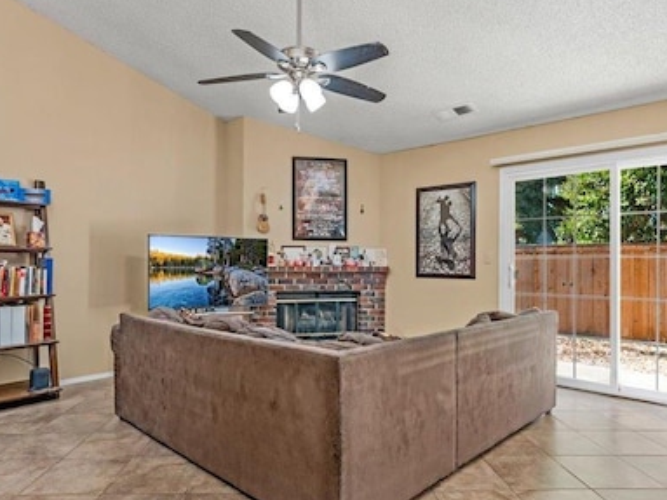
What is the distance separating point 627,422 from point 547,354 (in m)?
0.76

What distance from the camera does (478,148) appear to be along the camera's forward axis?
5.43 metres

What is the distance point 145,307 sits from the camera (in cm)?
502

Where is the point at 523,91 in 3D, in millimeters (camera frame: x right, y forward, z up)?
(1591, 4249, 1333)

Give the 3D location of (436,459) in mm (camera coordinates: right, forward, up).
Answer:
(525, 2529, -1085)

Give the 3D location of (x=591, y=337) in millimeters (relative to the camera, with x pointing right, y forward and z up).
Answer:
(2369, 4617, -812)

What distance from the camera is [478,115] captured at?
4865 millimetres

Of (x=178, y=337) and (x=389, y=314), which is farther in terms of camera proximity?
(x=389, y=314)

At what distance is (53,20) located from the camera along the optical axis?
14.2 feet

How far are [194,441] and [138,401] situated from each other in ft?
2.51

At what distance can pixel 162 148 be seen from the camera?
17.1 feet

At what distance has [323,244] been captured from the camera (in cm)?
591

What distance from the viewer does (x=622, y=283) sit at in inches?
175

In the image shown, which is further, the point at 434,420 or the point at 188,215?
the point at 188,215

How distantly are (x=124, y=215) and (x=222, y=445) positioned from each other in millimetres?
3132

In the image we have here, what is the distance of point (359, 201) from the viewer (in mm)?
6176

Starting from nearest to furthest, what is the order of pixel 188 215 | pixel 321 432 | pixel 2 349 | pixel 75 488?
pixel 321 432 → pixel 75 488 → pixel 2 349 → pixel 188 215

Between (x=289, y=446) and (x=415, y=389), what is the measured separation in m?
0.65

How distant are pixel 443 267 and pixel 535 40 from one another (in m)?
2.77

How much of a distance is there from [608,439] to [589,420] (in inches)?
16.8

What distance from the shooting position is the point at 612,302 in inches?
176

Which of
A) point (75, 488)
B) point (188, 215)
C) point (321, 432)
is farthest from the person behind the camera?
point (188, 215)

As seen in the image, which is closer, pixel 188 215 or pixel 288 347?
pixel 288 347
